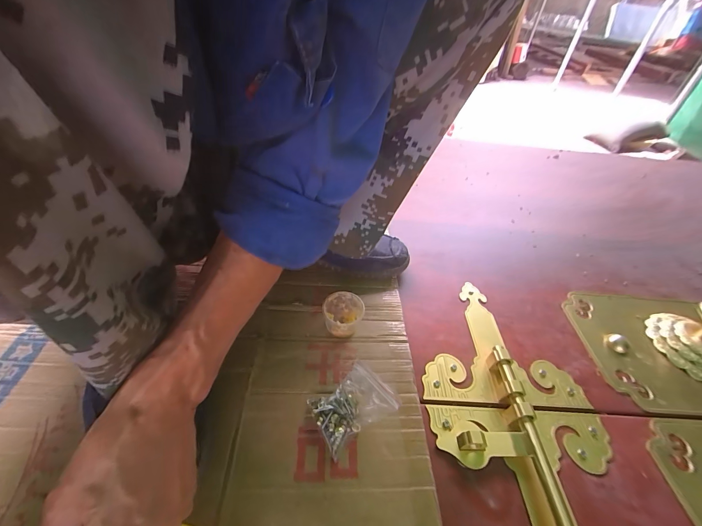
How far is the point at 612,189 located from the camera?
2.280 feet

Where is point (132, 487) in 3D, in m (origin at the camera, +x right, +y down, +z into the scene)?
(-0.128, 0.131, 0.181)

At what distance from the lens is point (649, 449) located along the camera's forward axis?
35.4 centimetres

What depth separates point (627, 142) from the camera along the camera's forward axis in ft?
5.081

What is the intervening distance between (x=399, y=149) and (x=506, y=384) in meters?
0.305

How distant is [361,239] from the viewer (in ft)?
1.313

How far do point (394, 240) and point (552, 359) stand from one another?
0.921ft

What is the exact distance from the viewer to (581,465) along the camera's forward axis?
13.09 inches

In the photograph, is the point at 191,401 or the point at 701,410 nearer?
the point at 191,401

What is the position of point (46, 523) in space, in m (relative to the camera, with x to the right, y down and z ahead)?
(-0.175, 0.150, 0.178)

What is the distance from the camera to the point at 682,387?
411mm

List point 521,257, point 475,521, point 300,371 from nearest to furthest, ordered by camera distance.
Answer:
point 475,521, point 300,371, point 521,257

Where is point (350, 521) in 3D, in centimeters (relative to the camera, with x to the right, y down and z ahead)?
(-0.1, 23.0, 27.5)

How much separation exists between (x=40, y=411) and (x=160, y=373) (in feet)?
0.799

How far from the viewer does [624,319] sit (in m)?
0.478

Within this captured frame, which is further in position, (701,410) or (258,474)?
(701,410)

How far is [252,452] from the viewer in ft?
1.013

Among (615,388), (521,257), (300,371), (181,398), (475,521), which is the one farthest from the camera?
(521,257)

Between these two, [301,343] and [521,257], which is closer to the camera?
[301,343]

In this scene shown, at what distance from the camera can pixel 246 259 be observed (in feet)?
0.774

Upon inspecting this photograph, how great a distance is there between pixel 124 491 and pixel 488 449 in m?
0.316

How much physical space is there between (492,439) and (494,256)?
13.35 inches

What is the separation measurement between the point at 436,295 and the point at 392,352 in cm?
14.1
